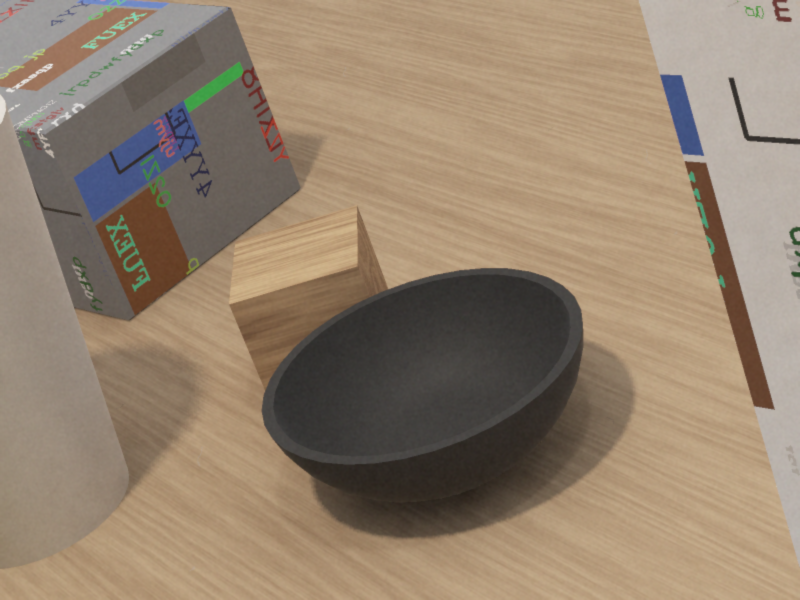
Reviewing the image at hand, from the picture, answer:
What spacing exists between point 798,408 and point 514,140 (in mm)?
398

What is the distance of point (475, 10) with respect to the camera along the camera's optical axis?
75.3cm

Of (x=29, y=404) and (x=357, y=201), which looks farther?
(x=357, y=201)

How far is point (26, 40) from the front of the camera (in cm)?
67.1

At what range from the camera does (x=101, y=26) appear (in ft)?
2.163

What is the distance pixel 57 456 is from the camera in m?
0.520

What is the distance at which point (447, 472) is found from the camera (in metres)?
0.471

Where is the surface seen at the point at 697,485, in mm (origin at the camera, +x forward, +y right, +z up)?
(469, 67, -42)

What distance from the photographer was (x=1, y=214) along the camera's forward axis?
49.2 cm

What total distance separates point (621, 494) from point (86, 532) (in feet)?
0.471

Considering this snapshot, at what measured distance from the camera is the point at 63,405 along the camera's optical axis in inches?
20.38

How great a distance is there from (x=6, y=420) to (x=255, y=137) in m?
0.173

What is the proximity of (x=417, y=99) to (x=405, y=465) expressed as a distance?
0.257m

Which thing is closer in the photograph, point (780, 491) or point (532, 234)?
point (780, 491)

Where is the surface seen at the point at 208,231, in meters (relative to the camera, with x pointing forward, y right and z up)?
(0.644, -0.059, 0.021)

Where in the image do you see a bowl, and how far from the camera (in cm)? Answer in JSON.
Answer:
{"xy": [429, 384], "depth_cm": 53.1}

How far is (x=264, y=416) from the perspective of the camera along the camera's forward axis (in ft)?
1.643
